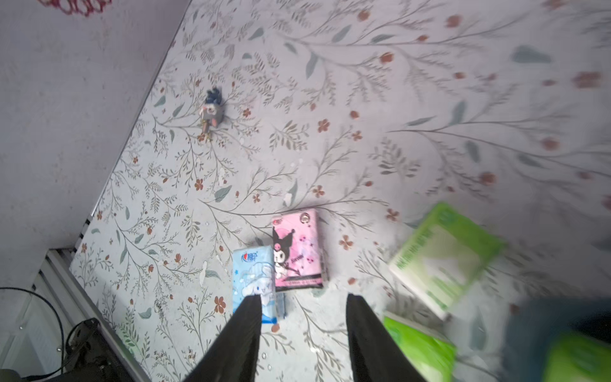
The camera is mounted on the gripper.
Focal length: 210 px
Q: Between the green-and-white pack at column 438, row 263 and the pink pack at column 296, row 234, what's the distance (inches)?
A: That's roughly 5.0 in.
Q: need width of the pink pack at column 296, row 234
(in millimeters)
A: The pink pack at column 296, row 234: about 50 mm.
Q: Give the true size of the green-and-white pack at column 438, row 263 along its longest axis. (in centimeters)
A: Maybe 7.1 cm.
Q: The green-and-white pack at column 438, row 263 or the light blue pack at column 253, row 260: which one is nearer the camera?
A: I'd say the green-and-white pack.
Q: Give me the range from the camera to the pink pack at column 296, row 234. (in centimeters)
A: Maybe 22.3 cm.
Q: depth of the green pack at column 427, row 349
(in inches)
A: Depth: 6.4 in.
